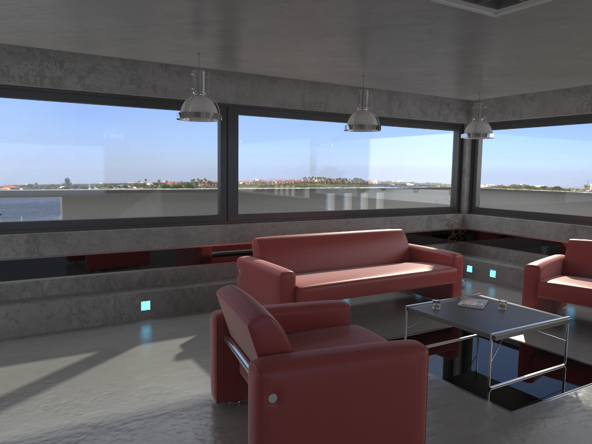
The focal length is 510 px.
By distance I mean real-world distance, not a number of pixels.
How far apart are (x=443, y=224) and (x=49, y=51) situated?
6.11 m

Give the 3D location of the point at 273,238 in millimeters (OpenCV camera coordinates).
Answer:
(-263, 190, 5913)

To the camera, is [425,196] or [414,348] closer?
[414,348]

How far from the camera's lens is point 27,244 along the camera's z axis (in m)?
5.27

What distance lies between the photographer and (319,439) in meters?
2.71

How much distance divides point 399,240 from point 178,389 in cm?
383

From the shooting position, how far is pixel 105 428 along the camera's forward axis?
326 cm

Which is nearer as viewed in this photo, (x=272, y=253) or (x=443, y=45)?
(x=443, y=45)

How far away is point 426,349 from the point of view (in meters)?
2.94

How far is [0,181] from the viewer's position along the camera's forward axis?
5.22m

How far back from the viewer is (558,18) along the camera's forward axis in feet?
10.7

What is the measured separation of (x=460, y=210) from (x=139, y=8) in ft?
22.1

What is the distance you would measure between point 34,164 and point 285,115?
3062 millimetres

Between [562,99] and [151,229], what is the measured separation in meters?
5.74

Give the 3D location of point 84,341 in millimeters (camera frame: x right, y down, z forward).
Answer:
(-2012, 1142, 4882)

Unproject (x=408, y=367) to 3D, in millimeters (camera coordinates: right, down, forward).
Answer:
(629, 813, 2866)

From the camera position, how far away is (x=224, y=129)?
6.36m

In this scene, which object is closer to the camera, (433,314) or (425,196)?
(433,314)

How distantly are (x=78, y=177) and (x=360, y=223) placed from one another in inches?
152

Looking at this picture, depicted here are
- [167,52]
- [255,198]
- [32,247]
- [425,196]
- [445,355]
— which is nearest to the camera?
[167,52]

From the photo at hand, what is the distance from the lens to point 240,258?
5.80 meters

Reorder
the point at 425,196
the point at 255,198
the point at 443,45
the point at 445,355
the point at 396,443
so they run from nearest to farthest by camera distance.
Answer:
the point at 396,443 → the point at 443,45 → the point at 445,355 → the point at 255,198 → the point at 425,196

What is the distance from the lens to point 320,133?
282 inches
